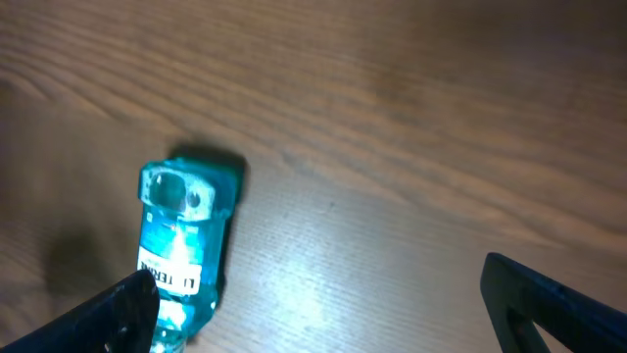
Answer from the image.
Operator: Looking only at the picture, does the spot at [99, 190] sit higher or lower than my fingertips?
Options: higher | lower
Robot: higher
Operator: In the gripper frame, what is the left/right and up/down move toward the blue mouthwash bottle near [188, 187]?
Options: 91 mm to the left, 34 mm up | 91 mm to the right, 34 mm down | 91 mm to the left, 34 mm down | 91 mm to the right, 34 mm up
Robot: 91 mm to the left, 34 mm down
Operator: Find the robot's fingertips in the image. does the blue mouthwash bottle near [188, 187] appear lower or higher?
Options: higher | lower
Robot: higher
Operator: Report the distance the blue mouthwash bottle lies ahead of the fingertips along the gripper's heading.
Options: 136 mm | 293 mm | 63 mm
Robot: 136 mm
